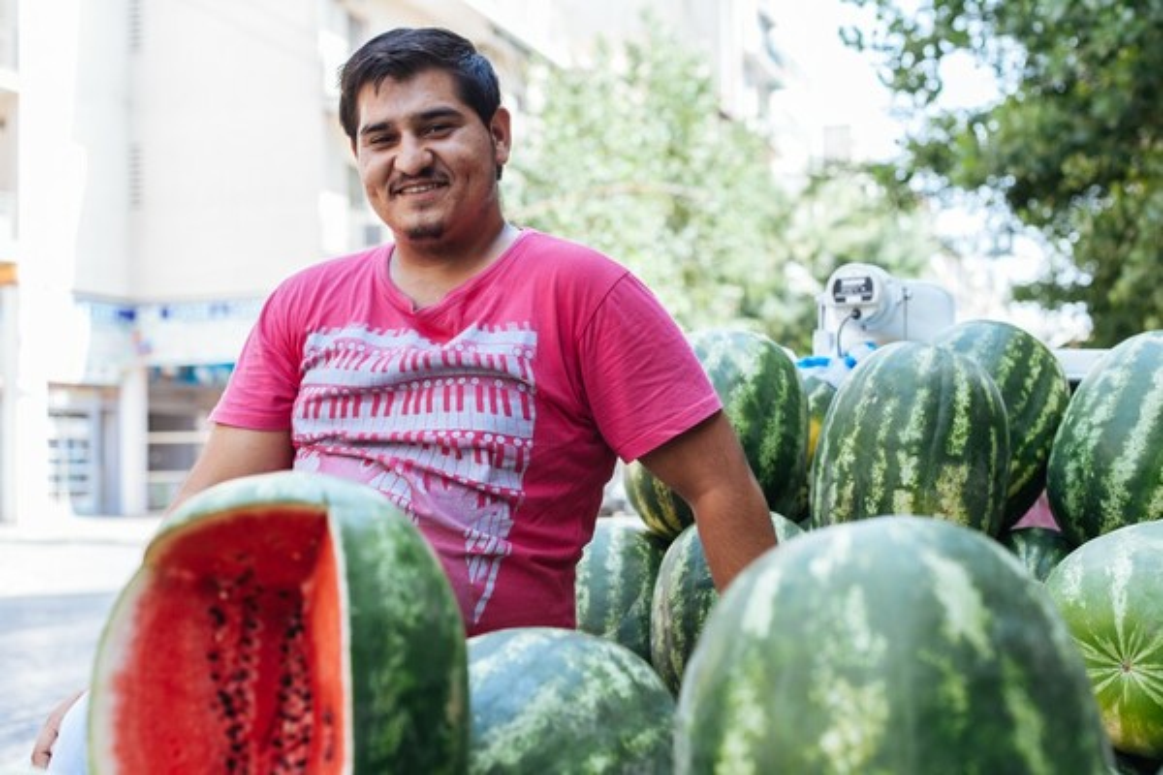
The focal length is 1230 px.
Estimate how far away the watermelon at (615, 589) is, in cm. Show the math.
Opposite edges: (627, 517), (609, 640)
Actual span ≈ 25.2 cm
Span in pixels = √((627 − 609)² + (640 − 517)²) = 124 px
Depth = focal length × actual span / span in pixels = 1230 × 25.2 / 124 = 250.0 cm
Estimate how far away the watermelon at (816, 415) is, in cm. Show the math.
Opposite edges: (804, 377), (810, 464)
Actual span ≈ 21.4 cm
Span in pixels = √((810 − 804)² + (464 − 377)²) = 87 px
Depth = focal length × actual span / span in pixels = 1230 × 21.4 / 87 = 302.6 cm
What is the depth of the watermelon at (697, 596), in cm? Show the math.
Opposite edges: (778, 513), (656, 671)
Actual span ≈ 35.8 cm
Span in pixels = √((778 − 656)² + (671 − 513)²) = 200 px
Depth = focal length × actual span / span in pixels = 1230 × 35.8 / 200 = 220.2 cm
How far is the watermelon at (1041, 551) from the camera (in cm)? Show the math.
Opposite edges: (1009, 530), (1050, 573)
Actual span ≈ 10.8 cm
Span in pixels = √((1050 − 1009)² + (573 − 530)²) = 59 px
Depth = focal length × actual span / span in pixels = 1230 × 10.8 / 59 = 225.2 cm
